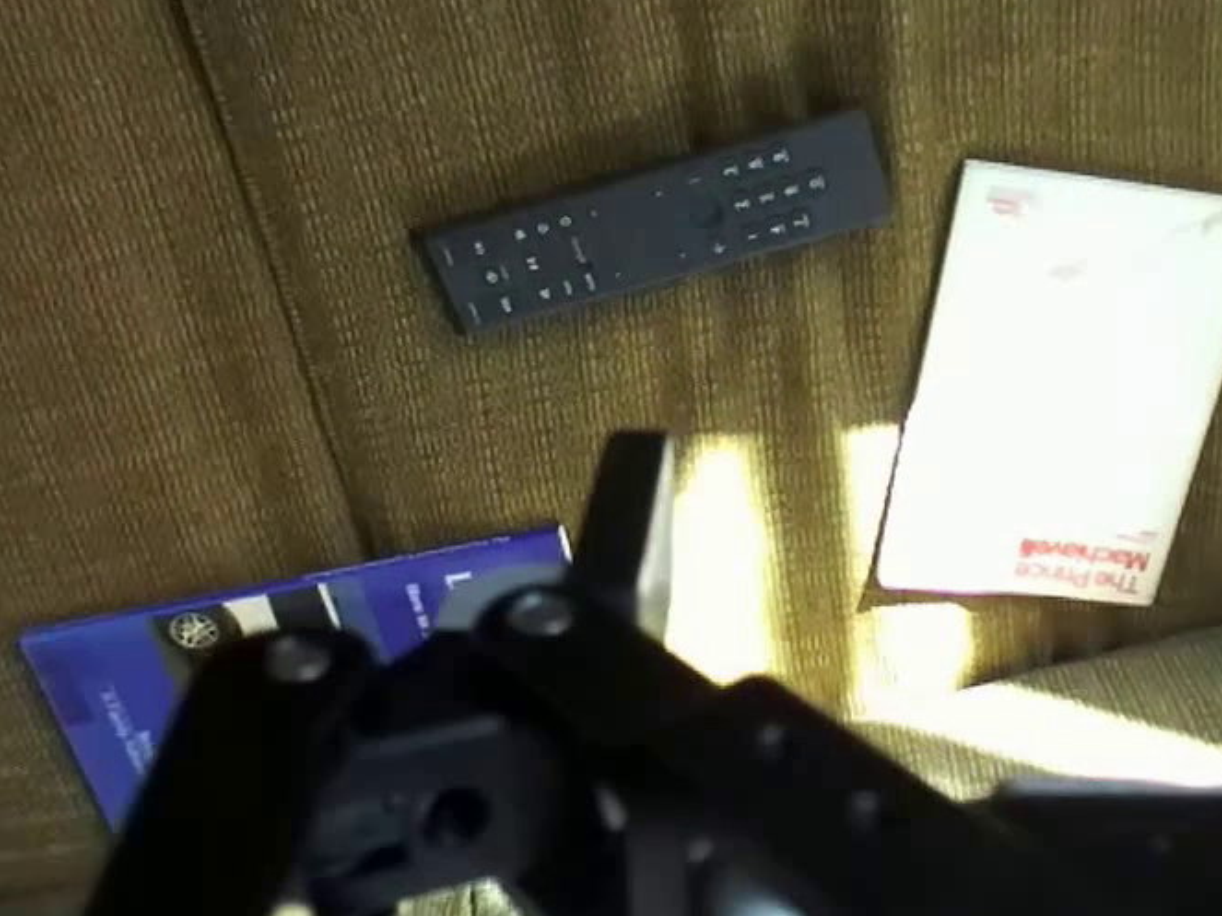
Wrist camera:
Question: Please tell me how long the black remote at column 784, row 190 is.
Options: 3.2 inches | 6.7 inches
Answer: 6.7 inches

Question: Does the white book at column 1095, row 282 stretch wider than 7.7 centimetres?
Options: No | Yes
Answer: Yes

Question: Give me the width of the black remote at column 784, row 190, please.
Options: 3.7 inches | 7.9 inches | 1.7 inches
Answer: 1.7 inches

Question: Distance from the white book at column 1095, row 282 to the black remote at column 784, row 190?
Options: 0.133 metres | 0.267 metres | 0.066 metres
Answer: 0.133 metres

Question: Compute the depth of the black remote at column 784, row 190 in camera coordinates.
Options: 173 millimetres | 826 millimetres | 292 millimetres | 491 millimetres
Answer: 491 millimetres

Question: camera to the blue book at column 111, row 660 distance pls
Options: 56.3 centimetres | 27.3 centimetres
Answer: 56.3 centimetres

